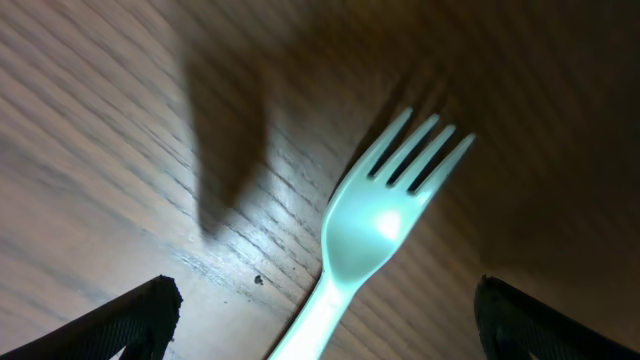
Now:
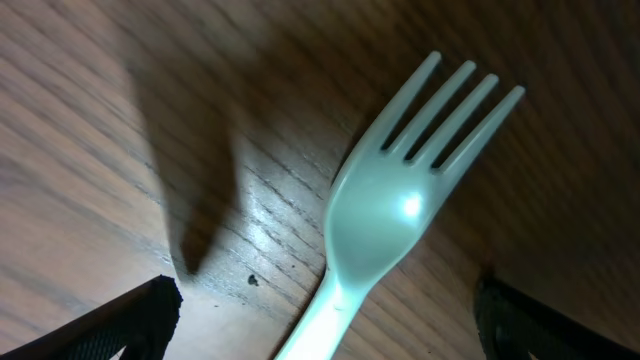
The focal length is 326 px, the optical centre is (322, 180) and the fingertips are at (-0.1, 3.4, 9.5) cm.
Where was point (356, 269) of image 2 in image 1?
[346, 273]
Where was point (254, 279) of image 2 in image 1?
[260, 279]
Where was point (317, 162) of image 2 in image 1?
[317, 182]
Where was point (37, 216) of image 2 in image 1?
[77, 221]
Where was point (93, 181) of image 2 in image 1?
[129, 192]
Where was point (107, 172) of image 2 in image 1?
[141, 186]
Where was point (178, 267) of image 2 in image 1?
[196, 267]
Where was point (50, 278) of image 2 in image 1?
[81, 275]
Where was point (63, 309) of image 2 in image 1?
[89, 302]
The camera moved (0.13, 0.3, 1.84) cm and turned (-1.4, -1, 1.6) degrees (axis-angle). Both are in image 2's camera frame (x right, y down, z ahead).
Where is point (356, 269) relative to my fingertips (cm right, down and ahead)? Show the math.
Same point in image 1: (346, 273)
Lens distortion: small
Without the rotation = (346, 273) rotated by (1.4, 1, -1.6) degrees = (354, 264)
Disparity in y = 264 - 269 = -5 px, too small to triangulate
Depth by eye: about 8.7 cm
Right of the camera = (x - centre x) * depth / focal length = (356 - 322) * 8.7 / 326 = 0.9 cm
Down from the camera = (y - centre y) * depth / focal length = (269 - 180) * 8.7 / 326 = 2.4 cm
From the fingertips = (right, down, depth) - fingertips = (0.9, 2.4, 8.7) - (-0.1, 3.4, 9.5) = (1.0, -1.0, -0.8) cm
Would the fingertips close on that exact spot? maybe
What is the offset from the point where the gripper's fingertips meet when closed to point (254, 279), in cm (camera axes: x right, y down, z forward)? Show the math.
Same point in image 1: (260, 279)
Lens distortion: small
Without the rotation = (260, 279) rotated by (1.4, 1, -1.6) degrees = (269, 272)
Disparity in x = 269 - 254 = 15 px
Pixels from centre = 269 - 322 = -53 px
Depth = (focal length * move right - pixels from centre * move ahead) / disparity = (326 * 0.13 - (-53) * 1.84) / 15 = (42.38 - (-97.52)) / 15 = 139.9 / 15 = 9.3 cm
Right of the camera = (x - centre x) * depth / focal length = (254 - 322) * 9.3 / 326 = -1.9 cm
Down from the camera = (y - centre y) * depth / focal length = (279 - 180) * 9.3 / 326 = 2.8 cm
From the fingertips = (right, down, depth) - fingertips = (-1.9, 2.8, 9.3) - (-0.1, 3.4, 9.5) = (-1.8, -0.6, -0.2) cm
Would the fingertips close on that exact spot? yes
